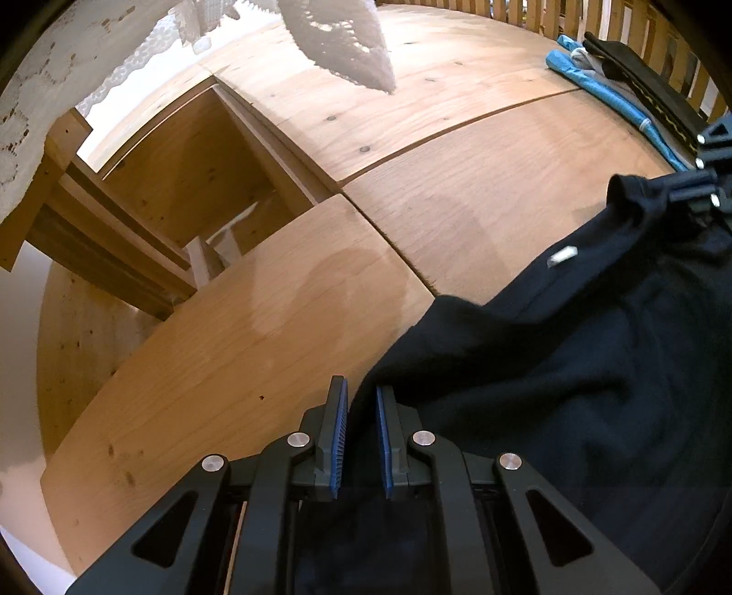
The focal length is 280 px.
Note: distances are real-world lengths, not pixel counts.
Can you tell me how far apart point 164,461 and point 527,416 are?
0.757 feet

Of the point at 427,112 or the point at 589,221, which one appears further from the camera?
the point at 427,112

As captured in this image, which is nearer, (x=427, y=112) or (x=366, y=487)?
(x=366, y=487)

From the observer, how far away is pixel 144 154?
1.601 feet

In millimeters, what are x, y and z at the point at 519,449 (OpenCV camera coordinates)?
(76, 67, 106)

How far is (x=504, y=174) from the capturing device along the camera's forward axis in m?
0.184

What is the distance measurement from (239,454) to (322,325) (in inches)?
3.67

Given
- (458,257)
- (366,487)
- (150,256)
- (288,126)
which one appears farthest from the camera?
(150,256)

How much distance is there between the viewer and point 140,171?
513 millimetres

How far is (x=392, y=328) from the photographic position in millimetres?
152

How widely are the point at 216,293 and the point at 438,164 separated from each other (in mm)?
195

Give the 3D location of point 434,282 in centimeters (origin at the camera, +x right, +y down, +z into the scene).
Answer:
(4.5, -1.6, 16.4)

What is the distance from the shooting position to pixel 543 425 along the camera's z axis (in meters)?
0.107

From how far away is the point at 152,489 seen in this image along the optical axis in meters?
0.135

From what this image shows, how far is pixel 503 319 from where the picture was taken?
0.118m

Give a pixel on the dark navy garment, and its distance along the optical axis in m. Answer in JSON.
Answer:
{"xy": [572, 366], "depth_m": 0.112}

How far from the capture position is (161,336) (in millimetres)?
176

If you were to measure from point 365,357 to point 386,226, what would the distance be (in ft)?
0.295
